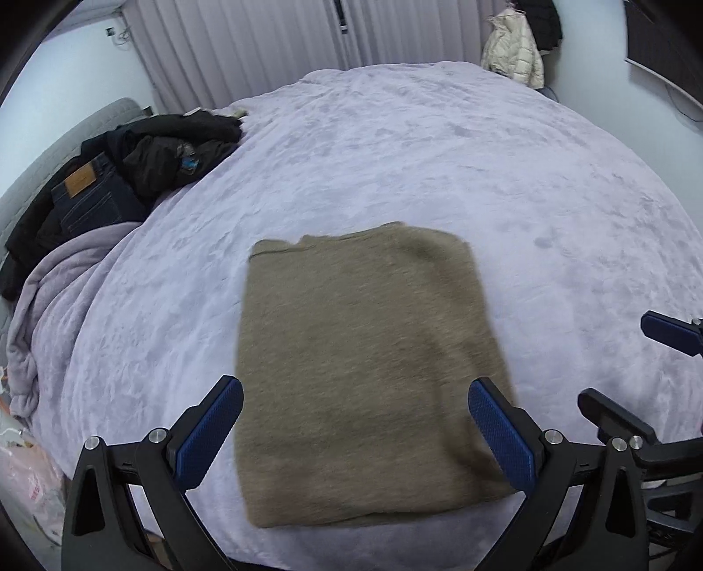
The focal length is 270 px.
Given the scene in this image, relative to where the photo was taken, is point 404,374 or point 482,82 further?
point 482,82

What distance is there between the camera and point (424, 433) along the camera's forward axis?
155 mm

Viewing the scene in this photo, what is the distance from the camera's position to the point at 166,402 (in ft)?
0.758

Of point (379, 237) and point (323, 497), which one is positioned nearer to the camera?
point (323, 497)

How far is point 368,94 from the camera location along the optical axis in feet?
2.225

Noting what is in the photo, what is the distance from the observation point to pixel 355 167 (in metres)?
0.416

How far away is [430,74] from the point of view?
2.350ft

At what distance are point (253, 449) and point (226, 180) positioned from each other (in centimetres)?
54.7

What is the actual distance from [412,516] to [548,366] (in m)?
0.159

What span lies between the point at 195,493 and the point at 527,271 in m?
0.393

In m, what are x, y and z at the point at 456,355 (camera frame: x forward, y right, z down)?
(0.155, 0.063, 0.033)

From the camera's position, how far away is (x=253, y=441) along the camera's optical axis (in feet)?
0.551

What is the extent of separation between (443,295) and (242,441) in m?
0.189

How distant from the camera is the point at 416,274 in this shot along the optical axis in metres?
0.231

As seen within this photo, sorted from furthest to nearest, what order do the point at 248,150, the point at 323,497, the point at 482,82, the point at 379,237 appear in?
the point at 482,82 > the point at 248,150 > the point at 379,237 > the point at 323,497

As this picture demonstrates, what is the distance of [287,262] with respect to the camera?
10.76 inches

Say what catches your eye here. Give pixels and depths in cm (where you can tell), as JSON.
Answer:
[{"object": "lilac bed", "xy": [440, 176], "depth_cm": 35.8}, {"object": "bunched lilac blanket", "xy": [52, 290]}, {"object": "folded olive-brown knit sweater", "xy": [360, 368], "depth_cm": 18.3}, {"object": "plastic bag", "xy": [27, 478]}, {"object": "cream coat", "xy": [512, 52]}]

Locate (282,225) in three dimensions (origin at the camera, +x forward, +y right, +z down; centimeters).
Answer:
(36.4, -10.0, -10.5)
